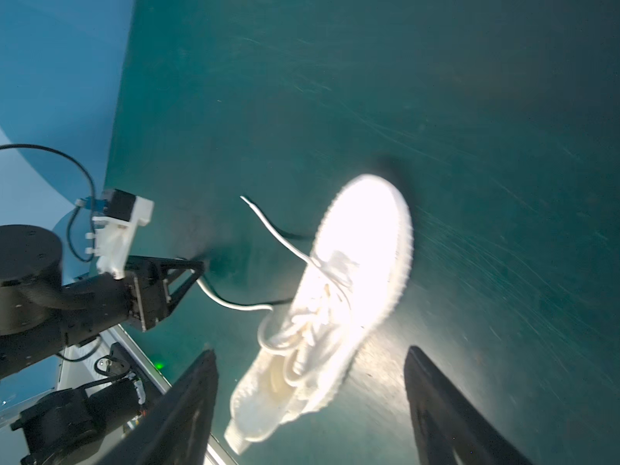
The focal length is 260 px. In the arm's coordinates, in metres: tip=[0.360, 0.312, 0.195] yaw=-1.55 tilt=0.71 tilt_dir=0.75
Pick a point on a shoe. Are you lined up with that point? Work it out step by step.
Shoe: pixel (355, 275)
Where the gripper would land, going straight down: (390, 281)
Offset right in the picture ≈ -0.028 m
Offset up in the picture ≈ 0.004 m
Picture right, in the arm's axes = (cos(yaw), sin(yaw)) = (cos(-1.55), sin(-1.55)) = (0.021, -1.000)
Picture up, in the arm's axes = (-sin(yaw), cos(yaw)) = (1.000, 0.021)
Move = offset right × picture right + offset up × picture up = -0.028 × (0.021, -1.000) + 0.004 × (1.000, 0.021) = (0.003, 0.028) m
Goal = tip + move = (0.360, 0.312) + (0.003, 0.028) = (0.363, 0.340) m
Length of the move = √(0.003² + 0.028²) = 0.028 m
Lined up (within 0.02 m)? 0.028 ≥ 0.02, so no
